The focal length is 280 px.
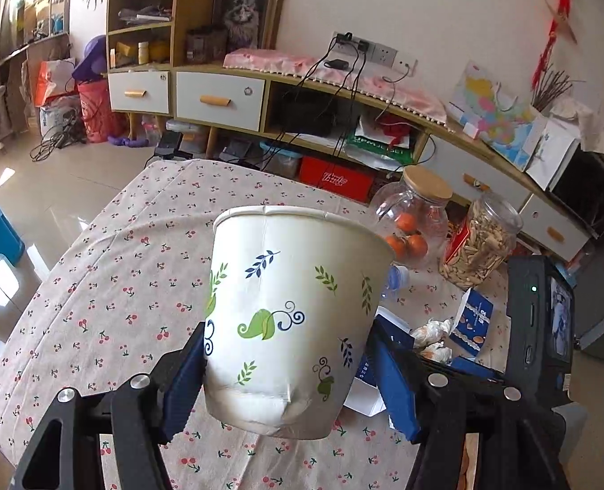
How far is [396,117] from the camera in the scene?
82.4 cm

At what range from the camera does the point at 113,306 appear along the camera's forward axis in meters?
0.274

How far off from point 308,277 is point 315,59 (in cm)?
100.0

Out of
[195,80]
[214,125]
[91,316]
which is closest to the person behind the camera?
[91,316]

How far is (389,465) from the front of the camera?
0.213 m

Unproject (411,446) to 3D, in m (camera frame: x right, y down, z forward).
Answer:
(0.127, 0.224, 0.230)

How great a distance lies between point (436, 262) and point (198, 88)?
957mm

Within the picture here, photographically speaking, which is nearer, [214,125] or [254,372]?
[254,372]

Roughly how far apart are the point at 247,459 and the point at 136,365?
0.152m

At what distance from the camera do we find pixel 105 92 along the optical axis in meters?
0.943

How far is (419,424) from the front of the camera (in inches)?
2.34

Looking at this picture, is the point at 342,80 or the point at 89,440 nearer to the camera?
the point at 89,440

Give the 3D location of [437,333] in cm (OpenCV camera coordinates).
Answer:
(17.5, 11.1, 30.9)

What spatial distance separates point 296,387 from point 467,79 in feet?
3.989

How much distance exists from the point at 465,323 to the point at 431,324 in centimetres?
7.7

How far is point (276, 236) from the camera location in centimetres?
9.3

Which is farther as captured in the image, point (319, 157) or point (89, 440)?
point (319, 157)

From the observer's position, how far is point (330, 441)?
0.747 ft

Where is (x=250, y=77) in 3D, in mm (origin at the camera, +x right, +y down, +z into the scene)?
(-166, -571, 799)

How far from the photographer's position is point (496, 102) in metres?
0.787

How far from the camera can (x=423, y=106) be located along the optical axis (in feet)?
2.547

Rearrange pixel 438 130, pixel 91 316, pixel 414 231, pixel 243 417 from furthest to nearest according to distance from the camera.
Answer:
pixel 438 130 > pixel 414 231 > pixel 91 316 > pixel 243 417

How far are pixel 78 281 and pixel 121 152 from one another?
1121mm
